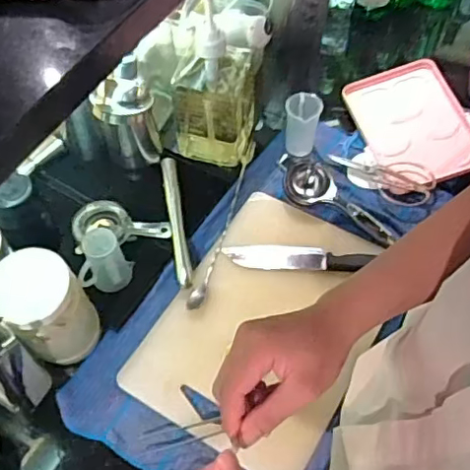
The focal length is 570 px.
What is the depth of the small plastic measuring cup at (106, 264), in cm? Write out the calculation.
Endpoints: (106, 228), (106, 293)
Real size ~ 8.6 cm
Size in the image = 293 - 228 = 65 px
Distance from the camera = focal length * real size / size in the image = 570 * 8.6 / 65 = 75.4 cm
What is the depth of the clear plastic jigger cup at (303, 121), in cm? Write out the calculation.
Endpoints: (304, 92), (302, 158)
Real size ~ 10.0 cm
Size in the image = sqrt((304 - 302)**2 + (158 - 92)**2) = 66 px
Distance from the camera = focal length * real size / size in the image = 570 * 10.0 / 66 = 86.4 cm
